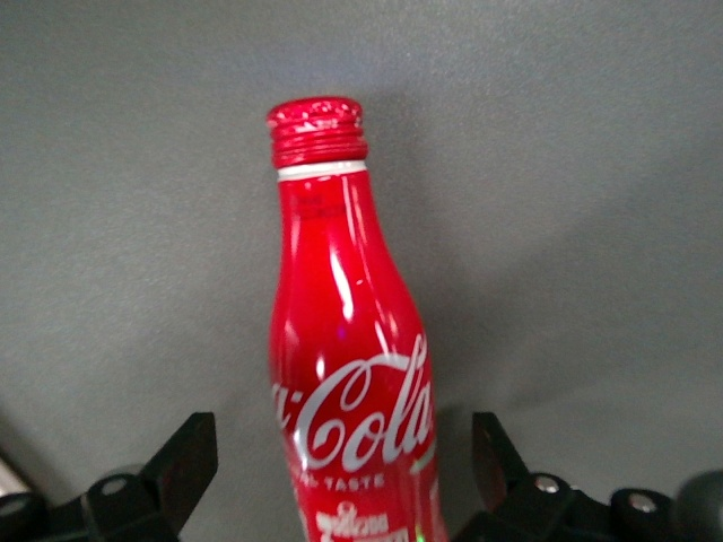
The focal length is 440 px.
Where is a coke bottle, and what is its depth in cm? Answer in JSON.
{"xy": [347, 343], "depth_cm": 11.4}
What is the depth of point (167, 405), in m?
0.175
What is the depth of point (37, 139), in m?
0.156
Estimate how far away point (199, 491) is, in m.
0.127
